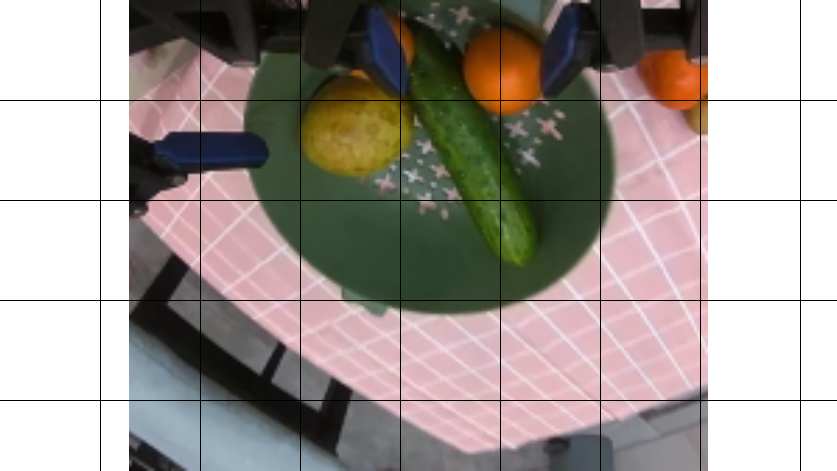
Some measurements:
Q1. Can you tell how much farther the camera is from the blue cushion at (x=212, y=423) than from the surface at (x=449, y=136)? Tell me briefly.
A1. Roughly 11.5 inches.

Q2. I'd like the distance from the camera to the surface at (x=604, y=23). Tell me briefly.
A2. 2.9 inches, roughly.

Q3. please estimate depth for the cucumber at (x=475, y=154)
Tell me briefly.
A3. Approximately 9.1 inches.

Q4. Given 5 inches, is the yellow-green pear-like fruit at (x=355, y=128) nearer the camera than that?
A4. no

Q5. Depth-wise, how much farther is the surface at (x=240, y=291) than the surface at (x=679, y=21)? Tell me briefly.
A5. Just about 14.5 inches.

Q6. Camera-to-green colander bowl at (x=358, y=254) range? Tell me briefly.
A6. Approximately 11.3 inches.

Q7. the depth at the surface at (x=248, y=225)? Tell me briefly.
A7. That's 14.7 inches.

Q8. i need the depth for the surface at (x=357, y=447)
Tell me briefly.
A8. The surface at (x=357, y=447) sits about 70.8 inches away.

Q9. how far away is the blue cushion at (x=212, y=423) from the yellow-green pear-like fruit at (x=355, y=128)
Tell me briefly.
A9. Looks like 20.1 inches.

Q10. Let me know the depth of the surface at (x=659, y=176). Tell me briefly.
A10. Maybe 10.4 inches.

